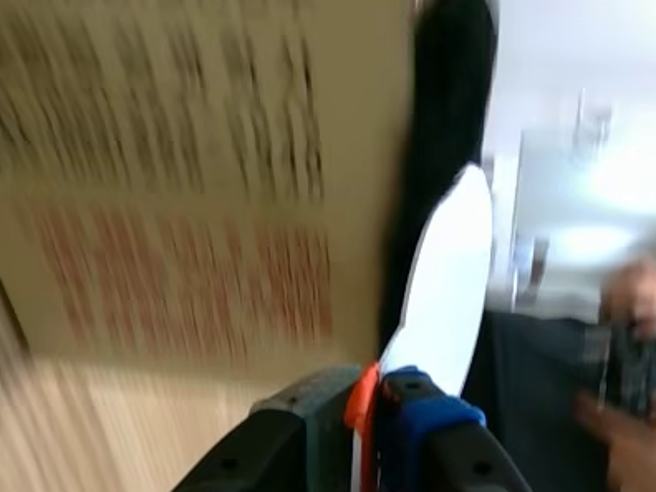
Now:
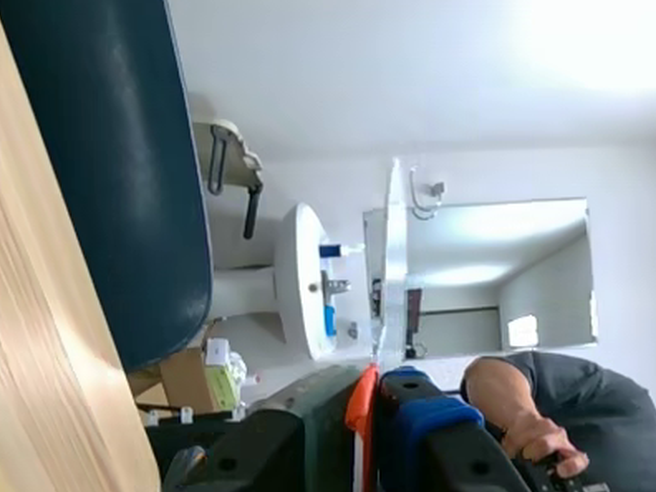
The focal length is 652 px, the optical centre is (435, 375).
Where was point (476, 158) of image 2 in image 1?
[647, 99]
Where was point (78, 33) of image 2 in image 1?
out of view
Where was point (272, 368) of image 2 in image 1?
hidden
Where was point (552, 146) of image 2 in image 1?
out of view
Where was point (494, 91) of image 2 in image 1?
out of view
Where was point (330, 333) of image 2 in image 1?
hidden
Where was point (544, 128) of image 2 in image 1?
out of view
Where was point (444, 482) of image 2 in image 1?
on the gripper
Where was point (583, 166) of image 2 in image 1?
out of view
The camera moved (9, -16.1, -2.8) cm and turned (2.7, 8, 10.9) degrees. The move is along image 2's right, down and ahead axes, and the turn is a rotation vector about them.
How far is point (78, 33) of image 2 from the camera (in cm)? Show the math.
Match in image 1: out of view, so can't triangulate
Estimated depth ≈ 44.8 cm
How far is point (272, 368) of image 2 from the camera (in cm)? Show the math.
Match in image 1: hidden, so can't triangulate
Estimated depth ≈ 242.8 cm
